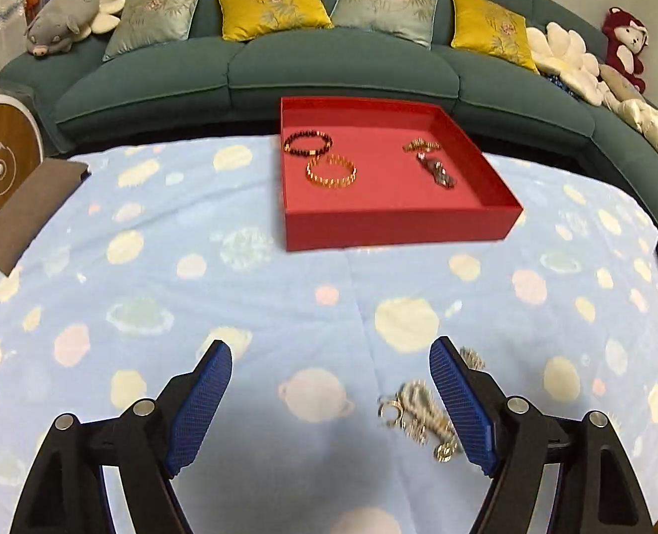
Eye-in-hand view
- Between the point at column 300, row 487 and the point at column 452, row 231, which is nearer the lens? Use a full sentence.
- Between the point at column 452, row 231 and the point at column 300, row 487, the lens is nearest to the point at column 300, row 487.
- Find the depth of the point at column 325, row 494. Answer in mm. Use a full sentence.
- The z-distance from the camera to the point at column 325, row 494 is 159 millimetres.
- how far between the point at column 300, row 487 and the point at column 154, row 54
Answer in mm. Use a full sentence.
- The segment joining the point at column 300, row 487 and the point at column 154, row 54 has a length of 1210 millimetres.
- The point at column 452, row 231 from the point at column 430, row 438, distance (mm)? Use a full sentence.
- A string stretched from the point at column 452, row 231 to the point at column 430, row 438 would measure 188 millimetres.
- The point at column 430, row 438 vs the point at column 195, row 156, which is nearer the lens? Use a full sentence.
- Between the point at column 430, row 438 and the point at column 195, row 156, the lens is nearest to the point at column 430, row 438.
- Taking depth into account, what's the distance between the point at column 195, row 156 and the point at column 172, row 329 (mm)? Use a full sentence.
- In the real scene, the point at column 195, row 156 and the point at column 172, row 329 are separated by 247 millimetres, point to point.
